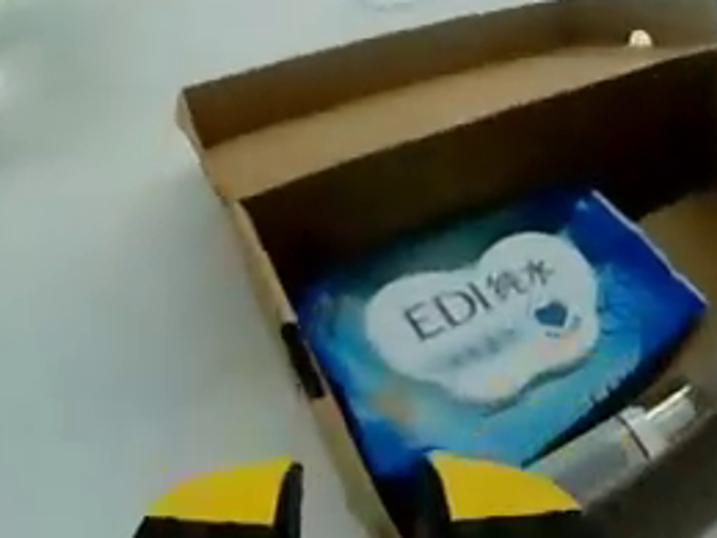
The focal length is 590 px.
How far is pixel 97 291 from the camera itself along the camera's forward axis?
1.006 feet

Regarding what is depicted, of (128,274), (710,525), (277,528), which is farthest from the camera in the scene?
(128,274)

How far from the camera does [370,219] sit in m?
0.25

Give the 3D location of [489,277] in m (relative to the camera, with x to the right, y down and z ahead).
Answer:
(0.059, 0.004, 0.257)

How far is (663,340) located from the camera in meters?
0.24

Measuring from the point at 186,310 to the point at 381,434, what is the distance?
14.0 centimetres

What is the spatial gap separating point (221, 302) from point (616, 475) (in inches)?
8.07

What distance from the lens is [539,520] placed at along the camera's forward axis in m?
0.09

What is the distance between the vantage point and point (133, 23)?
532 mm

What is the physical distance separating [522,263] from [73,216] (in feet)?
0.91

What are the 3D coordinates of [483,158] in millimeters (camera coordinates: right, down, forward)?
(57, -49, 255)

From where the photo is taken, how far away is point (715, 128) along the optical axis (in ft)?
0.99

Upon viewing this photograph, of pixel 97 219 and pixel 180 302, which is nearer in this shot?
pixel 180 302

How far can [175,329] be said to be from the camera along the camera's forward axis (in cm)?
28.7

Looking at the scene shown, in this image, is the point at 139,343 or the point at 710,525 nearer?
the point at 710,525

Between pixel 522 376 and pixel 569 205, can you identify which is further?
pixel 569 205

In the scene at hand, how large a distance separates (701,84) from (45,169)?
0.45m

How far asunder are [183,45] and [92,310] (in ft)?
0.97

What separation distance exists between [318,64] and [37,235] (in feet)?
0.71

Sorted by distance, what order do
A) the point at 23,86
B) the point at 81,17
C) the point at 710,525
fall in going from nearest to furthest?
1. the point at 710,525
2. the point at 23,86
3. the point at 81,17

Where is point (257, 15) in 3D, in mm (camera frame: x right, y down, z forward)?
(-98, -241, 514)

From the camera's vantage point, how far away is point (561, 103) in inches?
9.98

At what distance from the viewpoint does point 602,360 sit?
0.757ft
